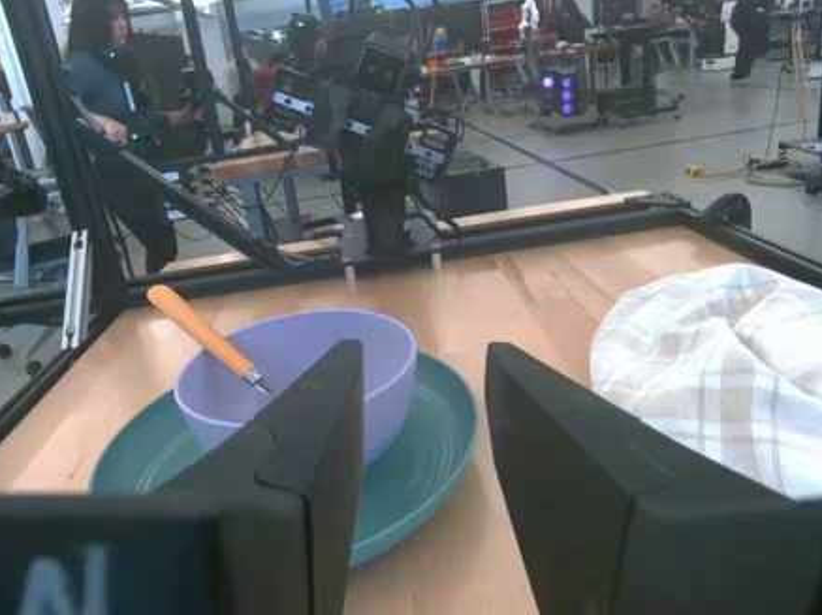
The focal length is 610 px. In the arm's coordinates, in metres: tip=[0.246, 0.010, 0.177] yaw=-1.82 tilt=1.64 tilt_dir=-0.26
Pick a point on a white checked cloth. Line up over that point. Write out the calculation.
White checked cloth: pixel (807, 382)
Spot straight below the gripper: below the image
Gap right in the image ≈ 0.214 m
Gap up in the image ≈ 0.208 m
Image right, in the arm's axes = (cos(yaw), sin(yaw)) = (cos(-1.82), sin(-1.82)) = (-0.247, -0.969)
Image up, in the arm's axes = (-sin(yaw), cos(yaw)) = (0.969, -0.247)
Move = gap right * image right + gap up * image up = 0.214 * (-0.247, -0.969) + 0.208 * (0.969, -0.247) = (0.149, -0.259) m
Target = tip + move = (0.246, 0.010) + (0.149, -0.259) = (0.395, -0.249) m
Distance to move = sqrt(0.149^2 + (-0.259)^2) = 0.299 m
Lined up before moving (within 0.02 m)? 0.299 >= 0.02, so no
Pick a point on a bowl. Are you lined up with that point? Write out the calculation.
Bowl: pixel (284, 343)
Spot straight below the gripper: below the image
Gap right in the image ≈ -0.092 m
Gap up in the image ≈ 0.311 m
Image right, in the arm's axes = (cos(yaw), sin(yaw)) = (cos(-1.82), sin(-1.82)) = (-0.247, -0.969)
Image up, in the arm's axes = (-sin(yaw), cos(yaw)) = (0.969, -0.247)
Move = gap right * image right + gap up * image up = -0.092 * (-0.247, -0.969) + 0.311 * (0.969, -0.247) = (0.324, 0.012) m
Target = tip + move = (0.246, 0.010) + (0.324, 0.012) = (0.570, 0.022) m
Distance to move = sqrt(0.324^2 + 0.012^2) = 0.324 m
Lined up (within 0.02 m)? 0.324 >= 0.02, so no
